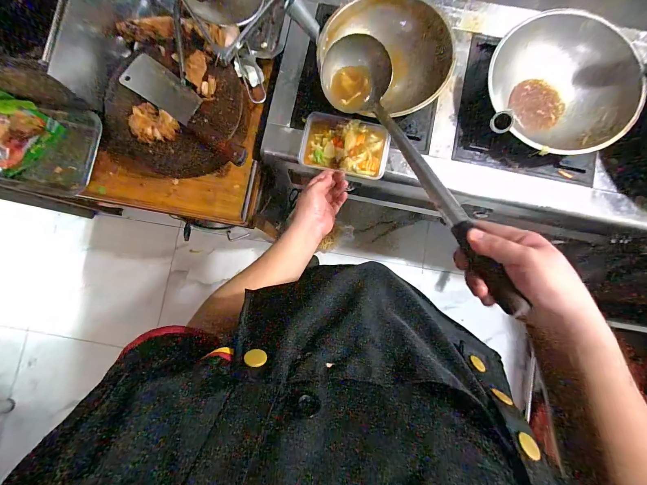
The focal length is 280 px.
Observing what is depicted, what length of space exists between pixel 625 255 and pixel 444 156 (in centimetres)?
68.9

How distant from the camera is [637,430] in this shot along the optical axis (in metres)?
0.245

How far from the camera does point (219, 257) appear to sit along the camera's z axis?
4.377 ft

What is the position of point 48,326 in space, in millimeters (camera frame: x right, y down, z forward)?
(-1358, 414, 1388)

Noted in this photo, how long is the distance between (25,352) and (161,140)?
4.600 feet

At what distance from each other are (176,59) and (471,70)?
24.99 inches

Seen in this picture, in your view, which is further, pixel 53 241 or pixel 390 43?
pixel 53 241

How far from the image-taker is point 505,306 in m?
0.276

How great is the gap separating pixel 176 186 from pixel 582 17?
2.885 ft

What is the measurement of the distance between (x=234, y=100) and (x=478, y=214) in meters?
0.632

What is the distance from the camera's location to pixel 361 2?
534mm

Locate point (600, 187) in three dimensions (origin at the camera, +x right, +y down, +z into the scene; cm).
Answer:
(58.0, -11.5, 58.9)

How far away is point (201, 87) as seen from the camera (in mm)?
578

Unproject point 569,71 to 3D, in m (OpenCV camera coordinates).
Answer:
(0.506, -0.352, 0.577)

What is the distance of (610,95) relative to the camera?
0.549m

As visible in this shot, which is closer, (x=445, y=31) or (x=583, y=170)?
(x=445, y=31)

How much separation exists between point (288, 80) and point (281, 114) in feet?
0.242

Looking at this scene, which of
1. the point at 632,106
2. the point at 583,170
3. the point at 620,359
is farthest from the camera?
the point at 583,170

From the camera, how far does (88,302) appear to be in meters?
1.352

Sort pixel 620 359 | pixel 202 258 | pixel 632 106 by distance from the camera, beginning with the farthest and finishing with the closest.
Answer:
pixel 202 258, pixel 632 106, pixel 620 359

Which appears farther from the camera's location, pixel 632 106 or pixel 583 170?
pixel 583 170

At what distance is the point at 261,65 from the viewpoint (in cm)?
66.8

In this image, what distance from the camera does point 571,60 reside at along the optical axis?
1.870ft
